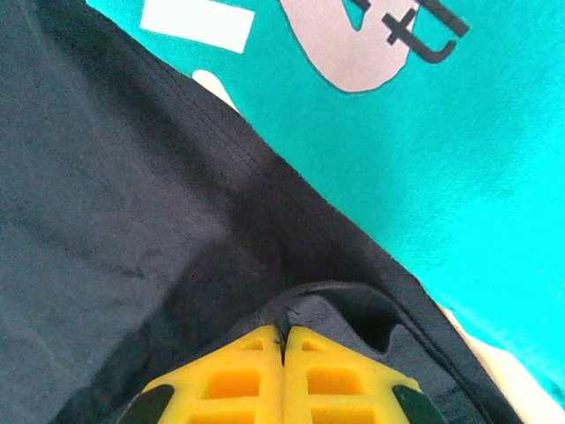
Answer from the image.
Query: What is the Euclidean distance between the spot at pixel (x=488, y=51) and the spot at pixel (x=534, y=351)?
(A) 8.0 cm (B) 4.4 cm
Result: A
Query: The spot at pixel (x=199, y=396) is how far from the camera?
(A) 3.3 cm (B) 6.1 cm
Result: B
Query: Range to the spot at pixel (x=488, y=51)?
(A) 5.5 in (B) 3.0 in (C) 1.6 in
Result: B
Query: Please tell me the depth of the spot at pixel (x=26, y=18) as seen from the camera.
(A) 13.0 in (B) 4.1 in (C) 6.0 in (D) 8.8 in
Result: C
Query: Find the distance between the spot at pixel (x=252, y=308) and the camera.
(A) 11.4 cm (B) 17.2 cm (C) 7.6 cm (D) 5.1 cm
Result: B
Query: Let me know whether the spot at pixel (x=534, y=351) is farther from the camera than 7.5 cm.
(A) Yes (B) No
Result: A
